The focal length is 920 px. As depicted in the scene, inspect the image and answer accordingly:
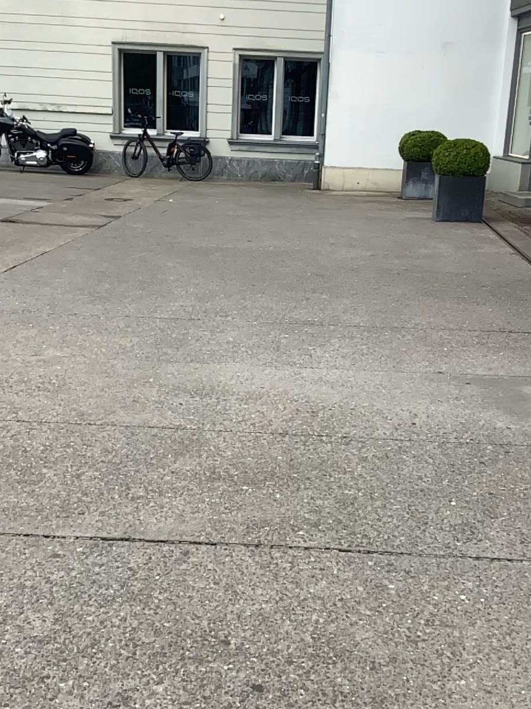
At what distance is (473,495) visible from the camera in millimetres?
3475

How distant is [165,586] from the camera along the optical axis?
2.77 meters

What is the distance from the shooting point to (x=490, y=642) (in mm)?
2491

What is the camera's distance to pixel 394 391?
4636 mm

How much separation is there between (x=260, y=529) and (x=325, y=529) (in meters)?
0.22

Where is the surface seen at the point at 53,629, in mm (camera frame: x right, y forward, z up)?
(-578, 2515, -749)

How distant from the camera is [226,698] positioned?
7.36 feet

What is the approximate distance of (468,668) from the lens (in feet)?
7.79

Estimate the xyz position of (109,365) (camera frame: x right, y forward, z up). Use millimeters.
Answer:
(-824, 4889, -59)

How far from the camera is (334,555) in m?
2.97

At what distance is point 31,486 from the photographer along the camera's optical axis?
344cm

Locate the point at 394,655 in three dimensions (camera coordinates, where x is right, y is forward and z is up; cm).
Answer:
(34, 243, -79)

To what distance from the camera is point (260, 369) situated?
4.92m
